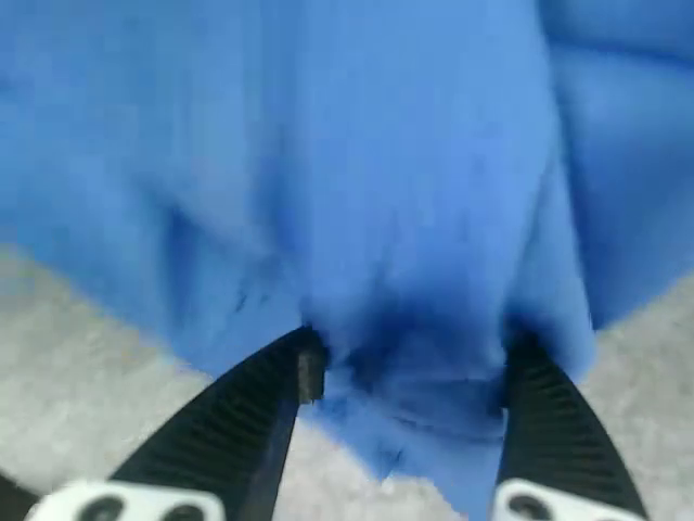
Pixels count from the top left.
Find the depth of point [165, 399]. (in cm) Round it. It's 18 cm away.
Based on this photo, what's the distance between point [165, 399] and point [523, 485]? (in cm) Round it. Roughly 14 cm in a straight line.
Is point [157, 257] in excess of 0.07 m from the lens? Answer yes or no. yes
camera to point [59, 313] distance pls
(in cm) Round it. 16 cm from the camera.
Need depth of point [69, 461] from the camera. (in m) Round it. The camera is 0.20 m from point [69, 461].
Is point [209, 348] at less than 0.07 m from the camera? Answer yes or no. no
